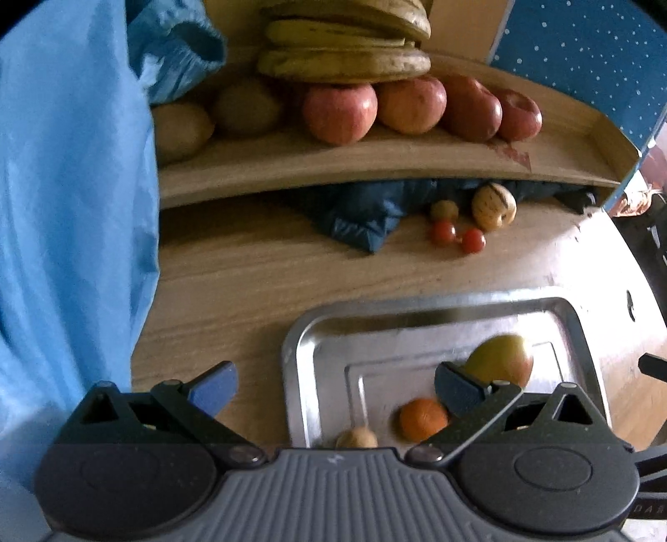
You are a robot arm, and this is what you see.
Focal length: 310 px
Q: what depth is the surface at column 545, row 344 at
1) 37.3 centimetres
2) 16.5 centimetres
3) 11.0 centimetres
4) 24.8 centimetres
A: 4
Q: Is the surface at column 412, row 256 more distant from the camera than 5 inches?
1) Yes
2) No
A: 1
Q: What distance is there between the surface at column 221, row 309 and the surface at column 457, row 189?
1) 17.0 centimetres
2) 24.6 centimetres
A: 2
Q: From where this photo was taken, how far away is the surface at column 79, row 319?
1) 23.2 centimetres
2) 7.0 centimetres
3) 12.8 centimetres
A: 3
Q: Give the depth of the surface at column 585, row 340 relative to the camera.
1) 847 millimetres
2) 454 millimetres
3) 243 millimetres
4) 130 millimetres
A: 3
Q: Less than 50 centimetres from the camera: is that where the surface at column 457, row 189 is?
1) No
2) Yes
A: 2
